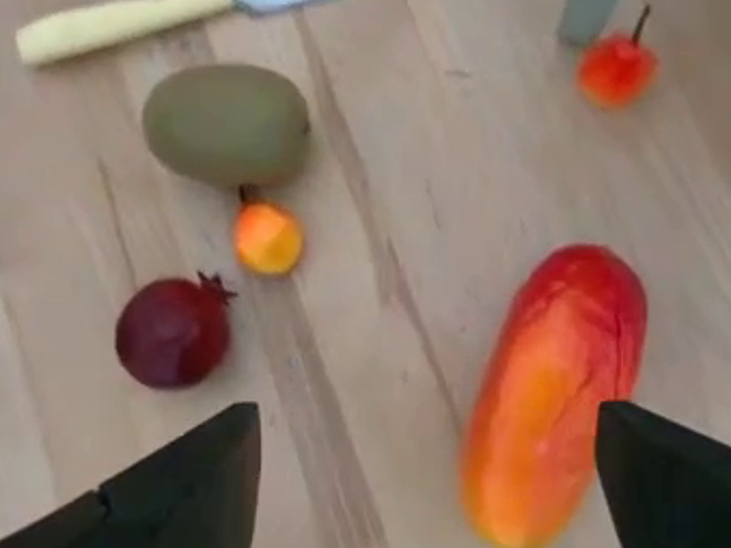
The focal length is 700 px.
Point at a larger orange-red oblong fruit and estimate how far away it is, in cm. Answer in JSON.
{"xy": [568, 350], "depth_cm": 24.1}
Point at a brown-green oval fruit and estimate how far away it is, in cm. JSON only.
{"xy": [223, 115], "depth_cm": 28.3}
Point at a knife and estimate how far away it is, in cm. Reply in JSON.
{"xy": [85, 29], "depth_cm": 33.1}
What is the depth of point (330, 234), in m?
0.32
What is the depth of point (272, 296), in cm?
31.8
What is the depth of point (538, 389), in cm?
24.1
